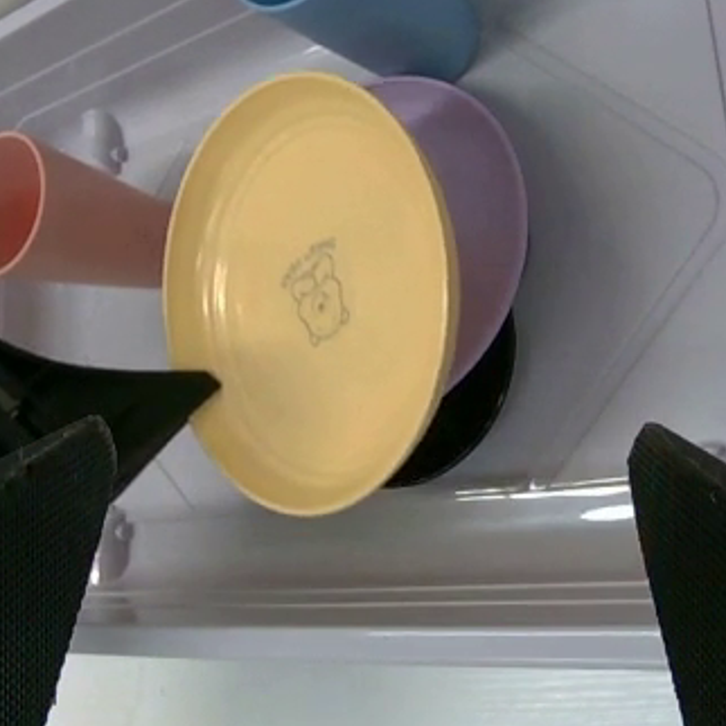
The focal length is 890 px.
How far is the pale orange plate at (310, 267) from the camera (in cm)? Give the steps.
Physical span ≈ 19.8 cm
Edge pixels: (311, 75), (311, 515)
Apparent span = 515 − 75 = 440 px
Distance from the camera = focal length × physical span ÷ apparent span = 890 × 19.8 ÷ 440 = 40.0 cm
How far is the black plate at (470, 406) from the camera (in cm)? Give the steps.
Physical span ≈ 8.9 cm
Edge pixels: (414, 483), (515, 348)
Apparent span = √((515 − 414)² + (483 − 348)²) = 169 px
Distance from the camera = focal length × physical span ÷ apparent span = 890 × 8.9 ÷ 169 = 46.9 cm
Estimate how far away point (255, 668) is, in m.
0.533
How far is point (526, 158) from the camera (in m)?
0.475
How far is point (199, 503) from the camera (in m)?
0.570
